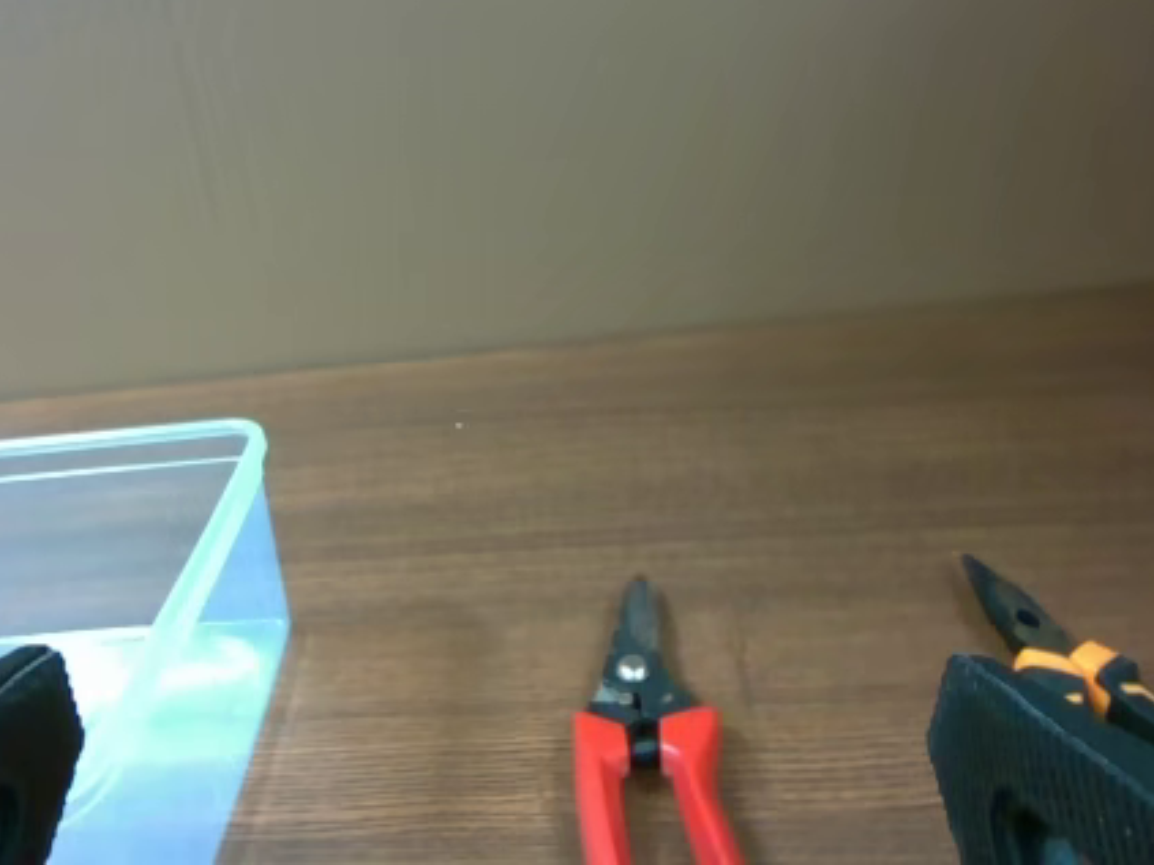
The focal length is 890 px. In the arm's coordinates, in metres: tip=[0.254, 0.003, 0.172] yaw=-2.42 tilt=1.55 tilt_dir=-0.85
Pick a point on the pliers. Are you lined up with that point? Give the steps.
Pliers: at (645, 727)
Going straight down, the gripper lands: below the picture
Error right in the picture ≈ 0.026 m
Error up in the picture ≈ 0.151 m
Picture right, in the arm's axes = (cos(yaw), sin(yaw)) = (cos(-2.42), sin(-2.42)) = (-0.751, -0.661)
Picture up, in the arm's axes = (-sin(yaw), cos(yaw)) = (0.661, -0.751)
Move = error right × picture right + error up × picture up = 0.026 × (-0.751, -0.661) + 0.151 × (0.661, -0.751) = (0.080, -0.131) m
New position = tip + move = (0.254, 0.003) + (0.080, -0.131) = (0.334, -0.128) m
Length of the move = √(0.080² + (-0.131)²) = 0.153 m
Lined up (within 0.02 m)? 0.153 ≥ 0.02, so no
